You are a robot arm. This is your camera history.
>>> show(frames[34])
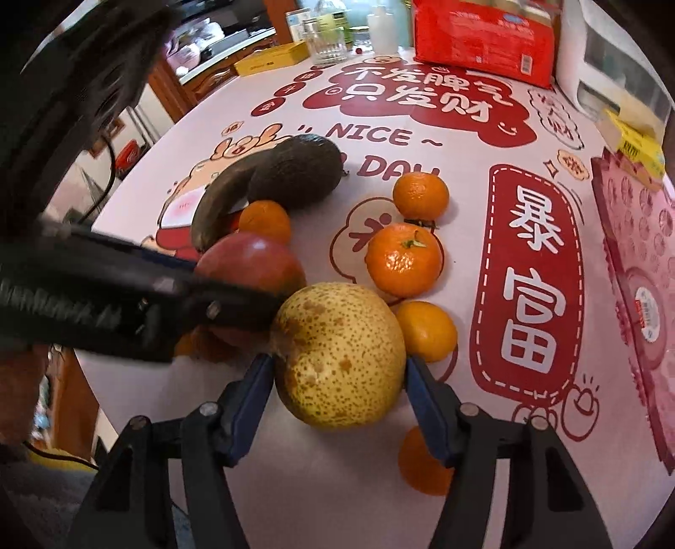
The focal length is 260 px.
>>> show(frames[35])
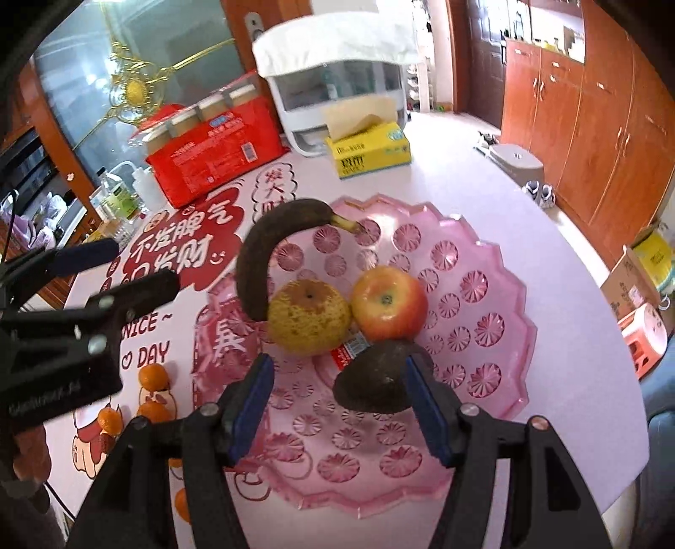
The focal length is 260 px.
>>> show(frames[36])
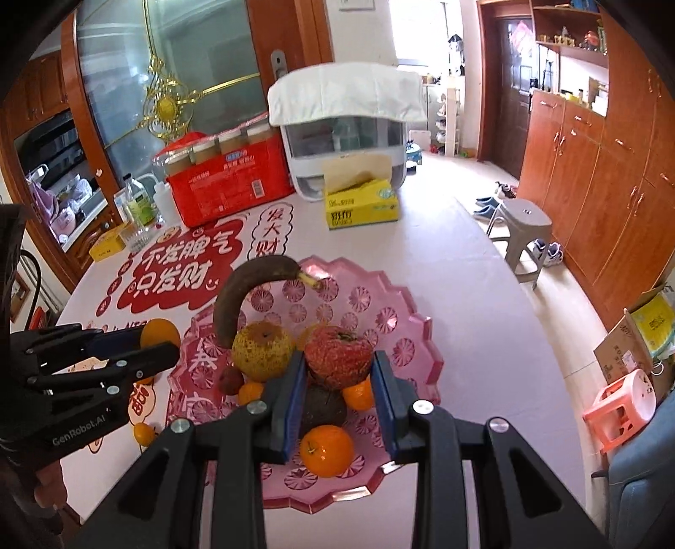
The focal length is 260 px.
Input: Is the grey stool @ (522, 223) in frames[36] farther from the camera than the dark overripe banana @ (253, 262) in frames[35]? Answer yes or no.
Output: Yes
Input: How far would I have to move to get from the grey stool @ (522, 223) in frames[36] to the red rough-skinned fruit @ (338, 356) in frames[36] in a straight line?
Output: 1.251 meters
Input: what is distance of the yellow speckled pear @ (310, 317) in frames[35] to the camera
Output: 0.198 meters
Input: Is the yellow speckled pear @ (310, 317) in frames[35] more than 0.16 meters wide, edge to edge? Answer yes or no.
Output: No
